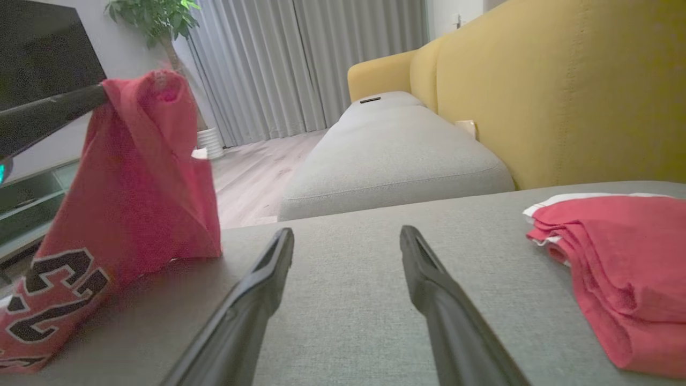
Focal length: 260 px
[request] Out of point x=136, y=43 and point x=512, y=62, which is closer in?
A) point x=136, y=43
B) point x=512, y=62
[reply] B
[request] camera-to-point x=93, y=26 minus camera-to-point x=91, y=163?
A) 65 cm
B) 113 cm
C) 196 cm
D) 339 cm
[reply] C
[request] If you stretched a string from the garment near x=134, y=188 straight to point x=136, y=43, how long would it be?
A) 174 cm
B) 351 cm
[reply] B
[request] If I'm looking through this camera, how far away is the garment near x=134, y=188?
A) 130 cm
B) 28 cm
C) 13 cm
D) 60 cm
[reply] B
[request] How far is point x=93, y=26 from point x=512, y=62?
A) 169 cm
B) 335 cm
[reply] B
